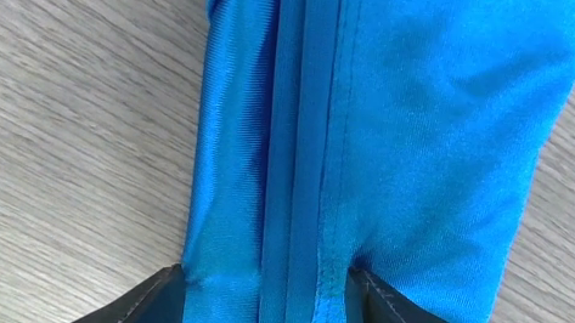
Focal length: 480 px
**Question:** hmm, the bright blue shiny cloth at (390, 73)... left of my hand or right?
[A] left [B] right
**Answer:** [B] right

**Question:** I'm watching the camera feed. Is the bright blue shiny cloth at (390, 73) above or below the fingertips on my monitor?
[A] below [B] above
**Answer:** [B] above

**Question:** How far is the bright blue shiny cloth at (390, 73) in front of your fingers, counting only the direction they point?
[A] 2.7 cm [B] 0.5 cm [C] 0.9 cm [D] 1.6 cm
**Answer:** [A] 2.7 cm

